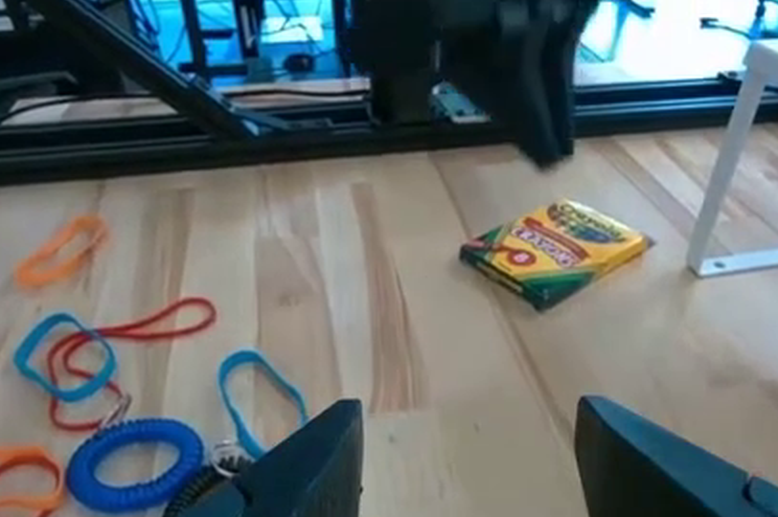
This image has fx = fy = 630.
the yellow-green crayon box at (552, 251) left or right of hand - right
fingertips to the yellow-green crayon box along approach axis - 28.3 cm
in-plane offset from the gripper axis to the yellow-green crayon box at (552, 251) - right by 7.0 cm and down by 3.6 cm
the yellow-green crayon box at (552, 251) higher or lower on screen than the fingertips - higher
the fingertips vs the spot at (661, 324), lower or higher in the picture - lower
